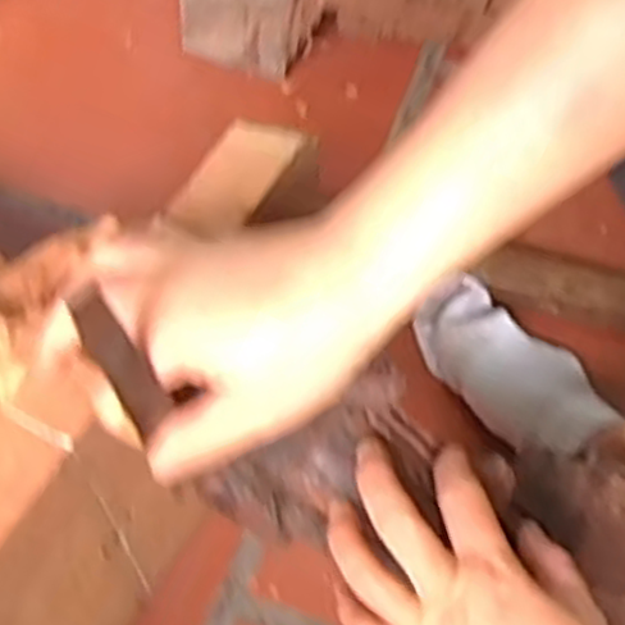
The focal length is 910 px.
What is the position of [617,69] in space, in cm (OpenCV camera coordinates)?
(9.0, -7.1, 28.8)

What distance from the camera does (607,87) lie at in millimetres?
291

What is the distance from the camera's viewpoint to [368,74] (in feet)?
2.770

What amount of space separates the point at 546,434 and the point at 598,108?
366 millimetres

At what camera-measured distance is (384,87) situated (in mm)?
845

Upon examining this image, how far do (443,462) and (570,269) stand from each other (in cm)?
31.6

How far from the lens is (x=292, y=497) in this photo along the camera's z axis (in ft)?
1.416

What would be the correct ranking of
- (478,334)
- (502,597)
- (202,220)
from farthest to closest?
(478,334)
(202,220)
(502,597)

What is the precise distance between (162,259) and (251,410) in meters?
0.073

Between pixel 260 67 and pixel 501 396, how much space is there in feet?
1.206

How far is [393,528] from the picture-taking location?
0.392 metres

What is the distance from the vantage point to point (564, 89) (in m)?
0.292

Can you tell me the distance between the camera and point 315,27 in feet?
2.583

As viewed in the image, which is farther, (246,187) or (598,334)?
(598,334)

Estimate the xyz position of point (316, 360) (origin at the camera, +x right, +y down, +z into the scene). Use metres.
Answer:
(0.001, 0.017, 0.321)

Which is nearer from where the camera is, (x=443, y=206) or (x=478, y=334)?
(x=443, y=206)

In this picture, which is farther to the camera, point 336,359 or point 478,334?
point 478,334

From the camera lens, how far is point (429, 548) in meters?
0.385

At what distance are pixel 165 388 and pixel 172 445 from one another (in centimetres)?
2.9

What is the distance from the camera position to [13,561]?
38.6 centimetres

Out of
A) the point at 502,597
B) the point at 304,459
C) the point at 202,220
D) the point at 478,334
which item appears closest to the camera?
the point at 502,597

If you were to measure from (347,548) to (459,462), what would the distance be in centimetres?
7.0

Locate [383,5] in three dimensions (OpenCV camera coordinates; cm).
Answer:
(5.6, -24.8, 77.7)
